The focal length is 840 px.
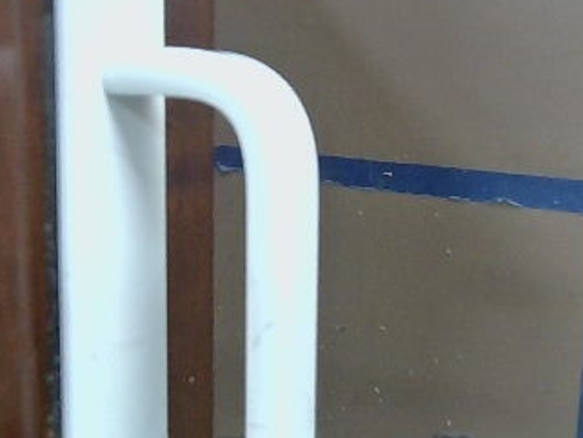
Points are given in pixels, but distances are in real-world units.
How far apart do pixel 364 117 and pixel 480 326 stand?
76 millimetres

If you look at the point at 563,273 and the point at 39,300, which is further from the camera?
the point at 563,273

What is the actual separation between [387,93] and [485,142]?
35 millimetres

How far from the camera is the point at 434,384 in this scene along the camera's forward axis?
0.28 m

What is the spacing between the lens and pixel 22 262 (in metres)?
0.13

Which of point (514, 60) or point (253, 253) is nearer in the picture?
point (253, 253)

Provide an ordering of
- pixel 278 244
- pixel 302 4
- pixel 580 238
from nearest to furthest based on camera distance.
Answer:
pixel 278 244 < pixel 580 238 < pixel 302 4

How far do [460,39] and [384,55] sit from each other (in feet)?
0.08

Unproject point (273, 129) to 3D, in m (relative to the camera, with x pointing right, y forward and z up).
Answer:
(-0.003, 0.126, 0.013)

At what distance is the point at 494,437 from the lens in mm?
270

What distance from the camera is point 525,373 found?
0.863 feet

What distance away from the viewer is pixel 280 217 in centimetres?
12.7

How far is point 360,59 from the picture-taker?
27.3cm

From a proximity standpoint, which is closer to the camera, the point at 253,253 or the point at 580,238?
the point at 253,253

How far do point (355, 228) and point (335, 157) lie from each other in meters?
0.03

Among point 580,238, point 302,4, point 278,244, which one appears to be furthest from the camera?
point 302,4

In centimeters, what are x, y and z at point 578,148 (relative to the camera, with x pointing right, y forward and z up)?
(8.4, 24.7, 2.1)

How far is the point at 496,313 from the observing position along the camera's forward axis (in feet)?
0.87

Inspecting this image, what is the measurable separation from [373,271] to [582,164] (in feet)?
0.24

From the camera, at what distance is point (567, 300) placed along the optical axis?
10.02 inches

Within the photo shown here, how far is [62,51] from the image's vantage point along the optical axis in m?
0.13

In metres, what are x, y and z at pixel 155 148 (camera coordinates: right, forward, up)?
(-0.024, 0.145, 0.012)

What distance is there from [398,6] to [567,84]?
0.189ft
